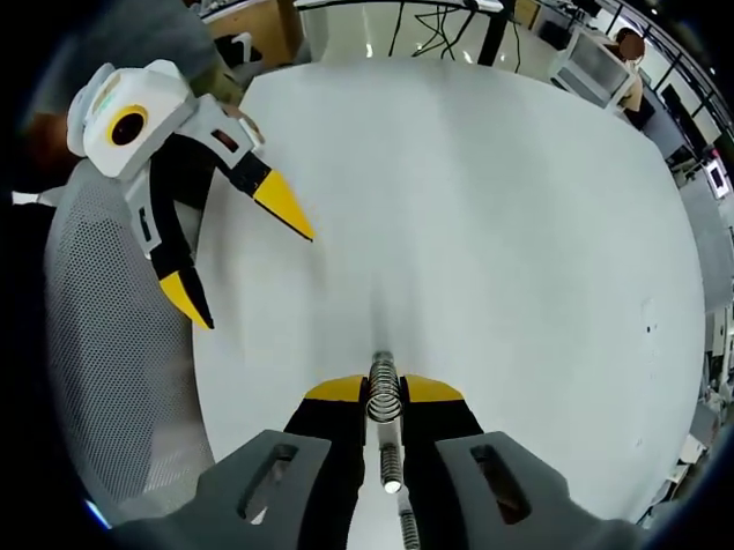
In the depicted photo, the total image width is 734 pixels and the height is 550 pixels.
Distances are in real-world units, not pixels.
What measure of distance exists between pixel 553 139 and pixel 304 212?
0.355 metres

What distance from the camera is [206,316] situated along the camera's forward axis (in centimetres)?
14.1

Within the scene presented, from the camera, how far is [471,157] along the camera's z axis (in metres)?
0.227

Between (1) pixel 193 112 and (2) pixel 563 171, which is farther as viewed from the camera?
(2) pixel 563 171

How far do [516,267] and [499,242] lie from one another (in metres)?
0.028

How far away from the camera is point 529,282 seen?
0.632ft

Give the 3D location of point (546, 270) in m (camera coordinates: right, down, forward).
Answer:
(0.175, -0.003, 0.195)

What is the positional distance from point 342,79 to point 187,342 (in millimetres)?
392

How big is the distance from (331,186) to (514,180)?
19.7cm

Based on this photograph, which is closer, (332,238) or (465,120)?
(332,238)

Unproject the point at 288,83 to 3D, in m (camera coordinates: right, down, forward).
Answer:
(-0.123, -0.288, 0.274)

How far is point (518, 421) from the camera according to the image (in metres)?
0.163

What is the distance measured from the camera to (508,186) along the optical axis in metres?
0.217

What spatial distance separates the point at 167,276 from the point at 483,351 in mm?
246

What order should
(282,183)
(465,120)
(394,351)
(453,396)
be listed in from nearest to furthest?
(453,396) → (282,183) → (394,351) → (465,120)

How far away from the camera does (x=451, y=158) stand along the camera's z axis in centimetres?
22.6

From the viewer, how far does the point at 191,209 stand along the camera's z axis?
21.4 cm

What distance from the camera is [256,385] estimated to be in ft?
0.594

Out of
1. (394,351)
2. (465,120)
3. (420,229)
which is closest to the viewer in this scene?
(394,351)

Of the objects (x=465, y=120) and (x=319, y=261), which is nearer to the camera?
(x=319, y=261)

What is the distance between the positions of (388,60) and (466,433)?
453 millimetres

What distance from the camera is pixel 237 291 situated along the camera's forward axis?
0.201 meters

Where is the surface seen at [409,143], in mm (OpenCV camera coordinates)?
(45, -140, 232)
